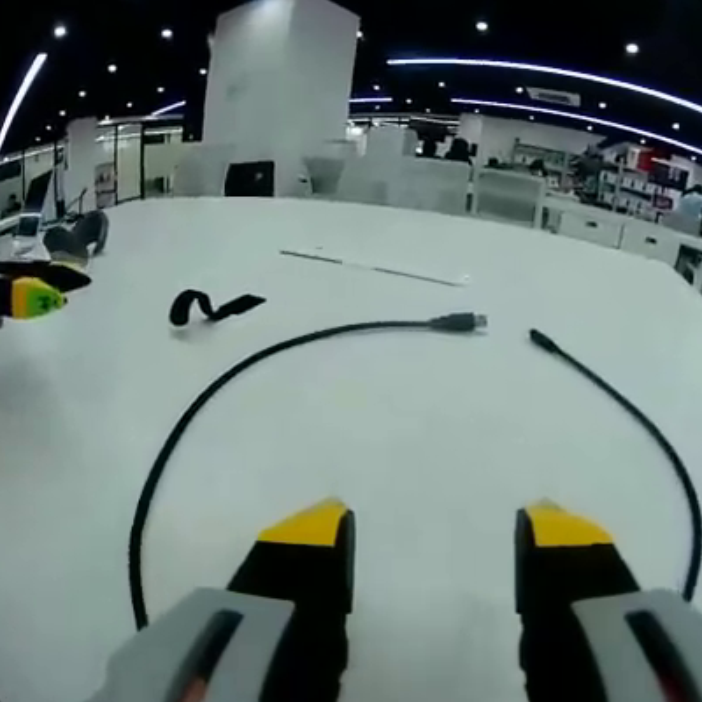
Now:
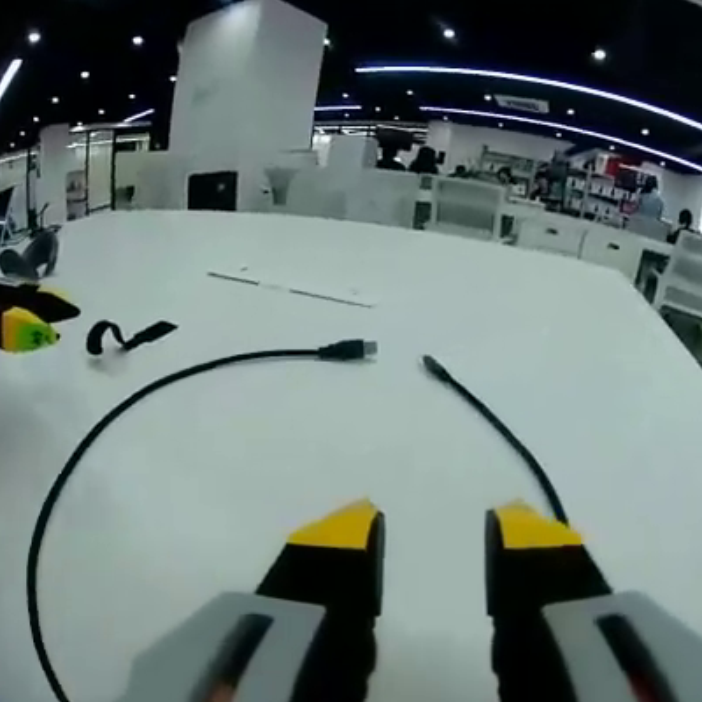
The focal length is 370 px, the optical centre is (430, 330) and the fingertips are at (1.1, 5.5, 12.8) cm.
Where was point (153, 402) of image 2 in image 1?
[261, 372]
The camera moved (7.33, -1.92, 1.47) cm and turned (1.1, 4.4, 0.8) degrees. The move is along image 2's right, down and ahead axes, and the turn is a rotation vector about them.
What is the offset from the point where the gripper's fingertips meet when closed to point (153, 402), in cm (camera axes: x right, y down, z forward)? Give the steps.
In image 1: (261, 372)
Lens distortion: too large to triangulate
Depth ≈ 22.8 cm
Right of the camera ≈ -21.8 cm
Down from the camera ≈ 5.7 cm
From the fingertips = (right, down, depth) − fingertips = (-21.8, 5.7, 22.8) − (1.1, 5.5, 12.8) = (-22.9, 0.2, 10.0) cm
Between the fingers? no
